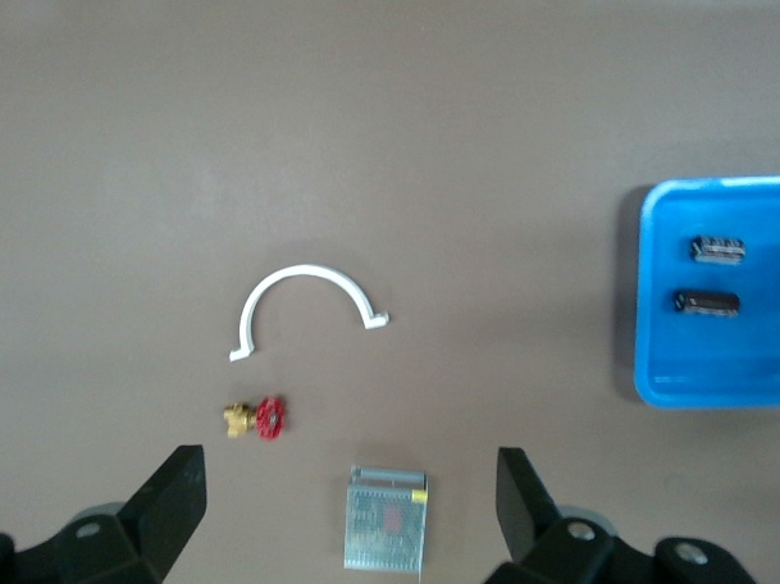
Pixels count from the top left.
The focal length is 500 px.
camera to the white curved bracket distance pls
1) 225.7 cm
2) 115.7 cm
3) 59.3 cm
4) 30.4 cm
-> 3) 59.3 cm
